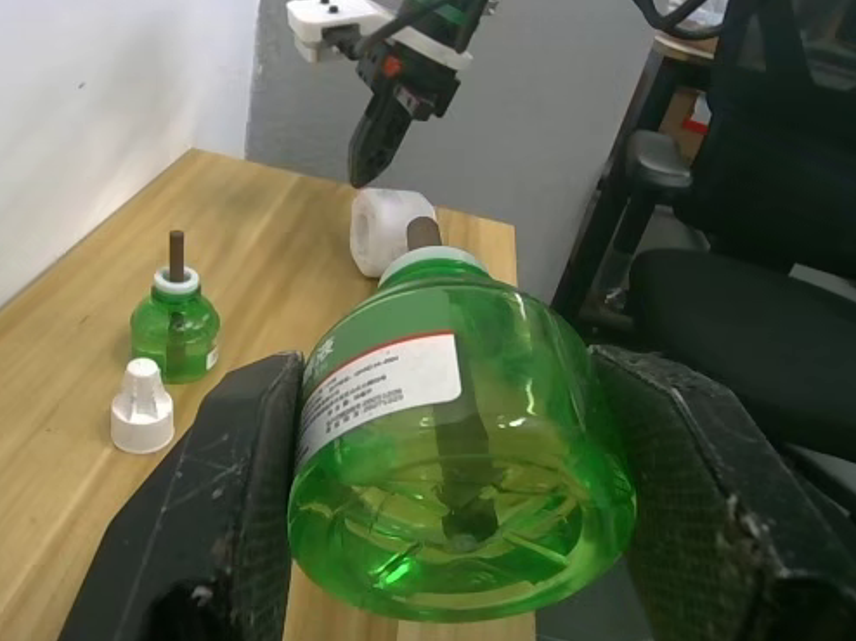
Prompt: open gripper how much for the green bottle at (463, 492)? Roughly is fine.
Response: About 4 cm, judging by the image.

Prompt: Which object lies further away from the lens, the white cap at (142, 427) or the green bottle at (463, 492)?
Response: The white cap, by depth.

Prompt: Does the white cap at (142, 427) surpass 5.1 cm in width? Reply YES or NO.
Response: NO

Prompt: The white cap at (142, 427) to the green bottle at (463, 492), how far? Roughly is fine.
Response: About 25 cm apart.

